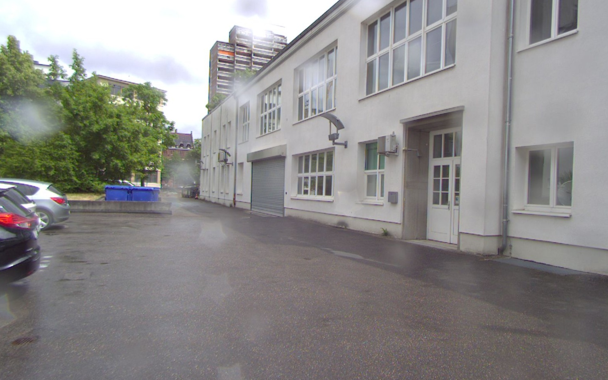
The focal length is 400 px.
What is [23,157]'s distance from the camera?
22.8 metres

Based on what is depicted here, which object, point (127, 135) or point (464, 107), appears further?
point (127, 135)

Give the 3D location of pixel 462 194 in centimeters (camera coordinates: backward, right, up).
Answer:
(-1011, 396, -10)

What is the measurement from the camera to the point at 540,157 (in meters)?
13.4

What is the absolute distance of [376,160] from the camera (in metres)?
14.1

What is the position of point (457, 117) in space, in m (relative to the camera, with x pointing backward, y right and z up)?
(-10.82, 4.12, 1.85)

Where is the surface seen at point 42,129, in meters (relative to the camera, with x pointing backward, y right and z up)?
(-23.85, -15.58, 3.49)

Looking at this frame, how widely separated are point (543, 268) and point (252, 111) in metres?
21.7

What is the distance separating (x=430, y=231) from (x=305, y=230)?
4.06 metres

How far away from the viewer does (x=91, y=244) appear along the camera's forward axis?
9.37m

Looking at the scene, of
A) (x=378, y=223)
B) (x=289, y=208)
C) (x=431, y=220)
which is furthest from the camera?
(x=289, y=208)

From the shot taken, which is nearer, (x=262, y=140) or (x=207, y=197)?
(x=262, y=140)

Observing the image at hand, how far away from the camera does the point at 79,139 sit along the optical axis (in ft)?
80.8

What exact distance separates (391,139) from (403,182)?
1.33 m

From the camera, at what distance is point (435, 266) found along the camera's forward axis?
1212 cm

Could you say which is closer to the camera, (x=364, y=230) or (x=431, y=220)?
(x=431, y=220)

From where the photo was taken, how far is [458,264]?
323 inches

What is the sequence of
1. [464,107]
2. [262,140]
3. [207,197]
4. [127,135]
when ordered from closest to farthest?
[464,107]
[262,140]
[127,135]
[207,197]

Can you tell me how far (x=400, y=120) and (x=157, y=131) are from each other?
49.2 meters

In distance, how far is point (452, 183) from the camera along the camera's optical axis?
11.5m

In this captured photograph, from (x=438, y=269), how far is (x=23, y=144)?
76.8 ft

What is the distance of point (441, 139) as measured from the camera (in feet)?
39.6

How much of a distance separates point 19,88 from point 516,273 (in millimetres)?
42164
